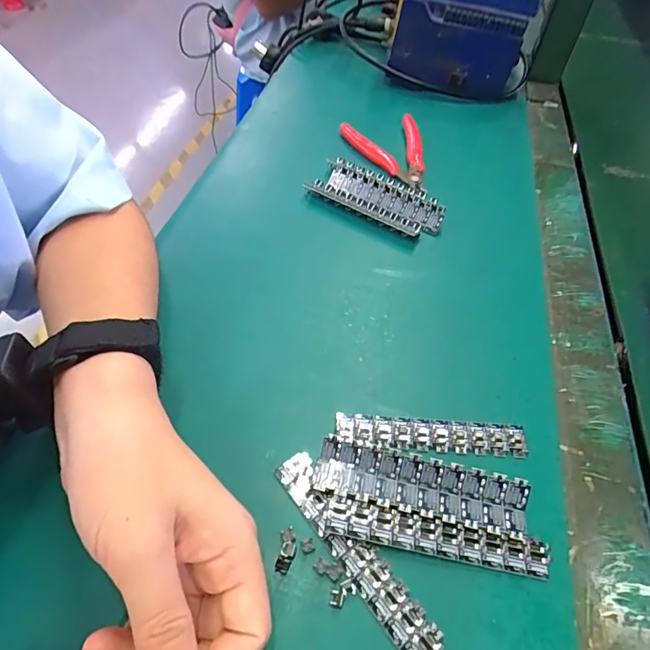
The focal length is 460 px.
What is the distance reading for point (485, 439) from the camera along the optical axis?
265 mm

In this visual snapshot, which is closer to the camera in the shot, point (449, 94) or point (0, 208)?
point (0, 208)

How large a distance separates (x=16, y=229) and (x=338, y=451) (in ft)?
0.686

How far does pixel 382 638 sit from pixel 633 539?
14.1cm

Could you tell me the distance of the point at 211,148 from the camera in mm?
1793

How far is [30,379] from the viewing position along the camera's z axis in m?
0.203

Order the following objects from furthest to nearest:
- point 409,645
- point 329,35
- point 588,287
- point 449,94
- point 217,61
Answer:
point 217,61 > point 329,35 > point 449,94 > point 588,287 > point 409,645

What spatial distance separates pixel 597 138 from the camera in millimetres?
606

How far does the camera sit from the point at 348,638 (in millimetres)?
201

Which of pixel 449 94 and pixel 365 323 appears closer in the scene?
pixel 365 323

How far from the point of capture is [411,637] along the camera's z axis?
0.663ft

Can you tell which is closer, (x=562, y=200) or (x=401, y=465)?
(x=401, y=465)

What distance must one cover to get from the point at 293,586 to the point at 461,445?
117 mm

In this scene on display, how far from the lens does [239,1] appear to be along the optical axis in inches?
42.78

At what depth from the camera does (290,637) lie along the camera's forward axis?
200mm

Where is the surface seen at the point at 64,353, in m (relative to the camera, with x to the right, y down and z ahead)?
(-0.115, 0.013, 0.204)

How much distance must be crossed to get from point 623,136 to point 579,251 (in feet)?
1.424

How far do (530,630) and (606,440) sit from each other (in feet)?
0.395

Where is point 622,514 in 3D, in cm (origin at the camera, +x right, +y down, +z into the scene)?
(15.8, 10.1, 24.5)

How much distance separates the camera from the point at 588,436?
0.899 ft

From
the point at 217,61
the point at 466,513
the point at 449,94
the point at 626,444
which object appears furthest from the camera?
the point at 217,61

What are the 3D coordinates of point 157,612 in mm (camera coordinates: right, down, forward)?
(-57, 97, 155)

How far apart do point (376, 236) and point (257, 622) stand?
0.284 m
